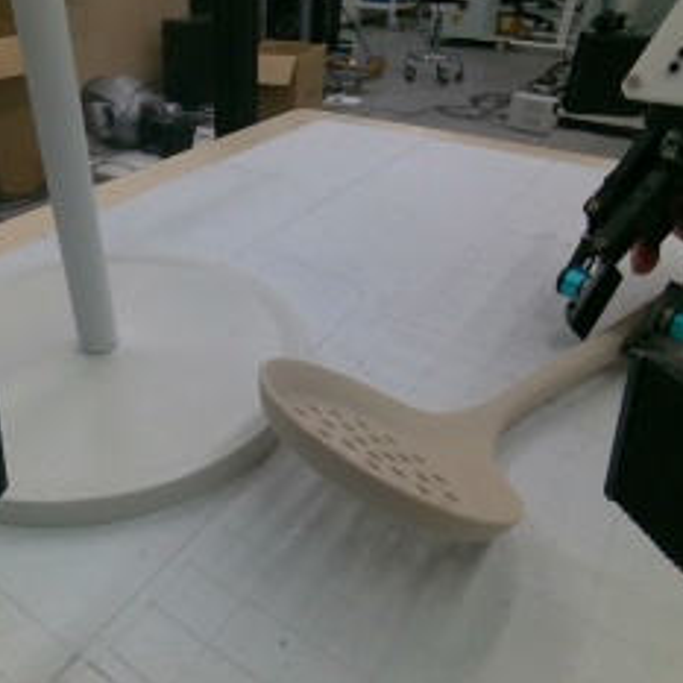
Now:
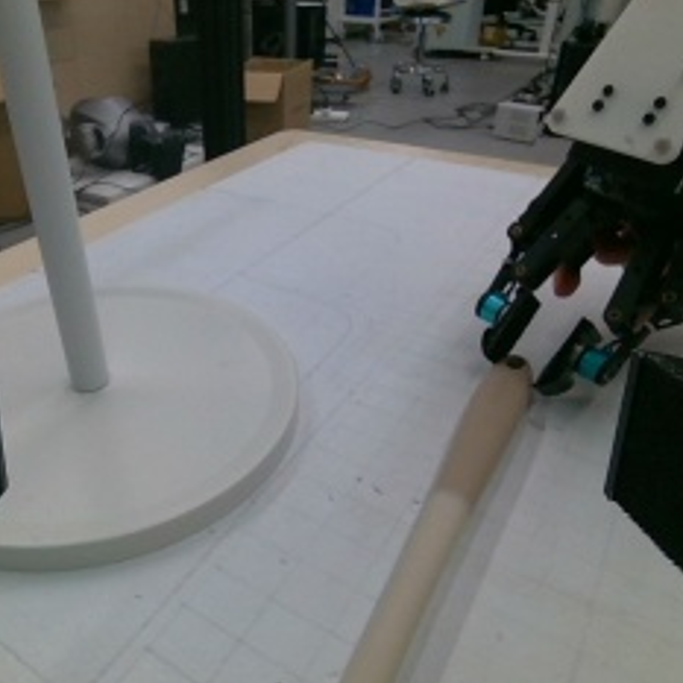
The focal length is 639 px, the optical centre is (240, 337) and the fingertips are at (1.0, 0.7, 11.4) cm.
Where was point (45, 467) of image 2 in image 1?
[52, 425]
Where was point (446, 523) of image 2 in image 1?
[455, 494]
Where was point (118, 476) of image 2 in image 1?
[125, 436]
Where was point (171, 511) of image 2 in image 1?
[178, 471]
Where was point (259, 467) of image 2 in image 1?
[266, 432]
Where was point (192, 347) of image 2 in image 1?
[201, 314]
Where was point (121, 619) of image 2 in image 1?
[125, 575]
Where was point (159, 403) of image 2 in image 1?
[168, 367]
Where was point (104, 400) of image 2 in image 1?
[112, 362]
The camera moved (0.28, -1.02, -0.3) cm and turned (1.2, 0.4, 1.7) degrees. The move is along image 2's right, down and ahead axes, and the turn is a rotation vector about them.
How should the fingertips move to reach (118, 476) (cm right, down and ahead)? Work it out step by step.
Match in image 1: (125, 436)
Lens distortion: small
Without the rotation = (125, 436) rotated by (-1.2, -0.4, -1.7) degrees = (123, 453)
Disparity in y = 453 − 476 = -23 px
Pixels from centre = 453 − 337 = 116 px
Depth = (focal length × move down − pixels from centre × move ahead) / disparity = (639 × (-1.02) − 116 × (-0.3)) / (-23) = (-651.78 − (-34.8)) / (-23) = -616.98 / (-23) = 26.8 cm
Right of the camera = (x − centre x) × depth / focal length = (118 − 240) × 26.8 / 639 = -5.1 cm
Down from the camera = (y − centre y) × depth / focal length = (476 − 337) × 26.8 / 639 = 5.8 cm
Offset = (right, down, depth) − fingertips = (-5.1, 5.8, 26.8) − (1.0, 0.7, 11.4) = (-6.1, 5.1, 15.4) cm
Is that point where the fingertips would close? no
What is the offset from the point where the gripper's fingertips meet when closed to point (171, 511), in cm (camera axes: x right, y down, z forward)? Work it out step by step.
Match in image 1: (178, 471)
Lens distortion: small
Without the rotation = (178, 471) rotated by (-1.2, -0.4, -1.7) degrees = (177, 487)
Disparity in y = 487 − 511 = -24 px
Pixels from centre = 487 − 337 = 150 px
Depth = (focal length × move down − pixels from centre × move ahead) / disparity = (639 × (-1.02) − 150 × (-0.3)) / (-24) = (-651.78 − (-45)) / (-24) = -606.78 / (-24) = 25.3 cm
Right of the camera = (x − centre x) × depth / focal length = (171 − 240) × 25.3 / 639 = -2.7 cm
Down from the camera = (y − centre y) × depth / focal length = (511 − 337) × 25.3 / 639 = 6.9 cm
Offset = (right, down, depth) − fingertips = (-2.7, 6.9, 25.3) − (1.0, 0.7, 11.4) = (-3.7, 6.2, 13.9) cm
Is that point where the fingertips would close? no
